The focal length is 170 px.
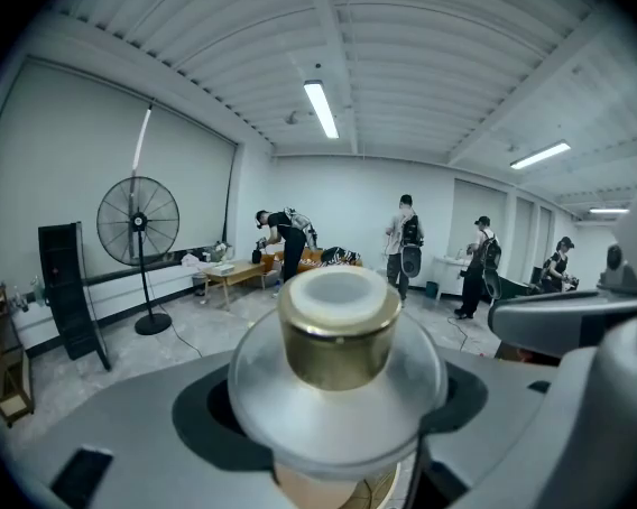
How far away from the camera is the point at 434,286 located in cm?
282.6

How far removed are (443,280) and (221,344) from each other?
3.55 metres

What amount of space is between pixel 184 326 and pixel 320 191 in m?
3.27

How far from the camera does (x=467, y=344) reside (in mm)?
1337

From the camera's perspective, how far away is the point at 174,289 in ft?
6.20

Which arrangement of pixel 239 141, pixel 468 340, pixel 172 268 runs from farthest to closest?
pixel 239 141 → pixel 172 268 → pixel 468 340

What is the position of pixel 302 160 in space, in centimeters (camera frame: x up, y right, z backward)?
(209.4, -37.9, -353.2)

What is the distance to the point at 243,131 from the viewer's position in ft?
8.45

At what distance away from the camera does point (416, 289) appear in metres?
3.21

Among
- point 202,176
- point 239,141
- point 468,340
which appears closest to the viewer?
point 468,340

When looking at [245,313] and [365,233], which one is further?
[365,233]

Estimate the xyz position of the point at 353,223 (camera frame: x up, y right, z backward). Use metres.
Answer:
(0.642, 0.724, -3.410)

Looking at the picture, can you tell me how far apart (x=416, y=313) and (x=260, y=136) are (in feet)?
14.05

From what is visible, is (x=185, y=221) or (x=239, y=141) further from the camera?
(x=239, y=141)

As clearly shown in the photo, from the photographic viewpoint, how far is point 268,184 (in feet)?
12.05

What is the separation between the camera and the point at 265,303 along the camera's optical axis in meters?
2.21

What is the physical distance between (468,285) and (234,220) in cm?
401.5

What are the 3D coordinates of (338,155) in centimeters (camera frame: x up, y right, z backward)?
(213.4, 39.6, -333.5)

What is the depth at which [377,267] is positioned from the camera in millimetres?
3374

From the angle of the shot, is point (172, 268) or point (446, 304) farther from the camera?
point (446, 304)

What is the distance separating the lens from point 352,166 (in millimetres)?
3288

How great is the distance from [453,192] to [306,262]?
3408 millimetres

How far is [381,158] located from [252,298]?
354.3cm
